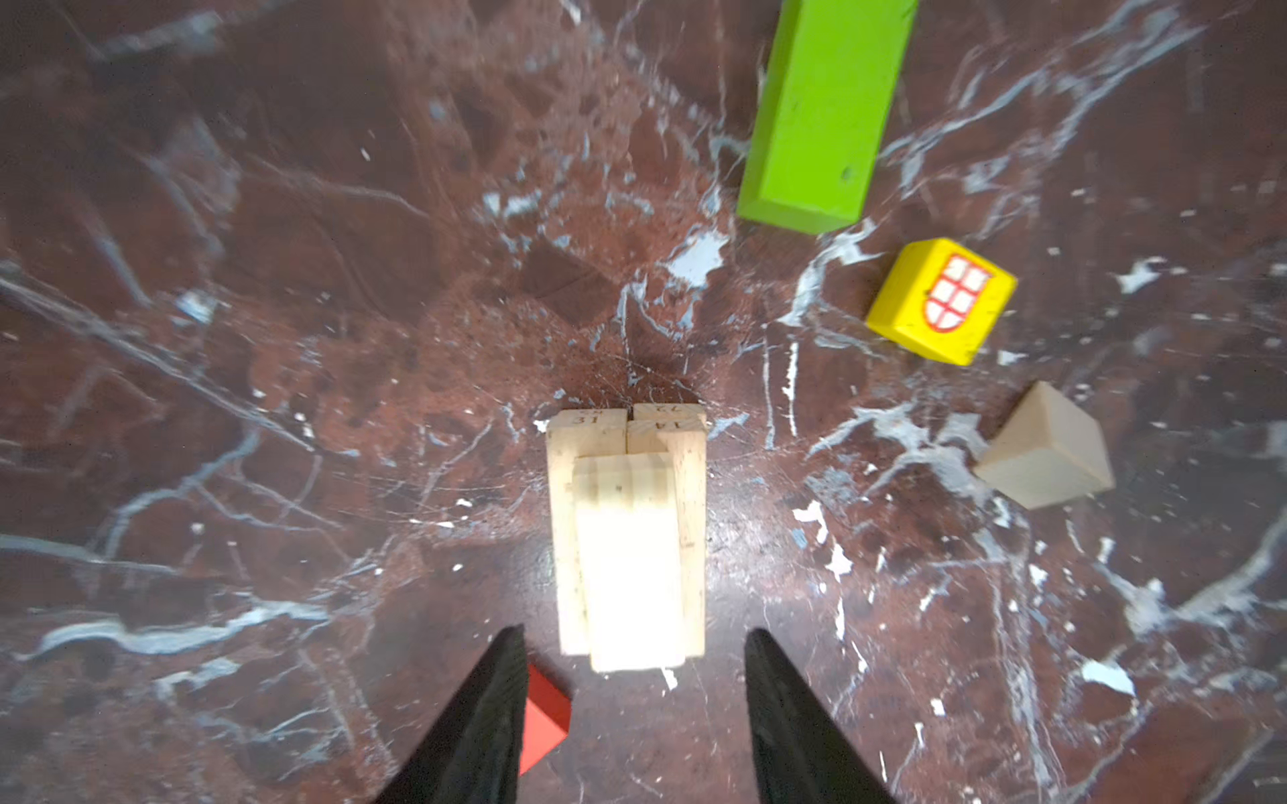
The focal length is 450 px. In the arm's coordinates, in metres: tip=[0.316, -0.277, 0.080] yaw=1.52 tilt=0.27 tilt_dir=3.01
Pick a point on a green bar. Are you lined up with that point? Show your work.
Green bar: at (822, 118)
Where the gripper would land: (633, 556)
Error right in the image ≈ 0.051 m
Error up in the image ≈ 0.114 m
Image right, in the arm's axes = (cos(yaw), sin(yaw)) = (cos(1.52), sin(1.52)) = (0.051, 0.999)
Image up, in the arm's axes = (-sin(yaw), cos(yaw)) = (-0.999, 0.051)
Move = error right · image right + error up · image up = 0.051 · (0.051, 0.999) + 0.114 · (-0.999, 0.051) = (-0.111, 0.057) m
New position = tip + move = (0.316, -0.277) + (-0.111, 0.057) = (0.205, -0.220) m
Length of the move = √((-0.111)² + 0.057²) = 0.125 m
Lined up (within 0.02 m)? 0.125 ≥ 0.02, so no
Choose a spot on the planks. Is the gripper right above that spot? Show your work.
Planks: at (631, 537)
Where the gripper would land: (633, 556)
Error right in the image ≈ -0.001 m
Error up in the image ≈ 0.006 m
Image right, in the arm's axes = (cos(yaw), sin(yaw)) = (cos(1.52), sin(1.52)) = (0.051, 0.999)
Image up, in the arm's axes = (-sin(yaw), cos(yaw)) = (-0.999, 0.051)
Move = error right · image right + error up · image up = -0.001 · (0.051, 0.999) + 0.006 · (-0.999, 0.051) = (-0.006, -0.001) m
New position = tip + move = (0.316, -0.277) + (-0.006, -0.001) = (0.310, -0.278) m
Length of the move = √((-0.006)² + (-0.001)²) = 0.006 m
Lined up (within 0.02 m)? 0.006 < 0.02, so yes
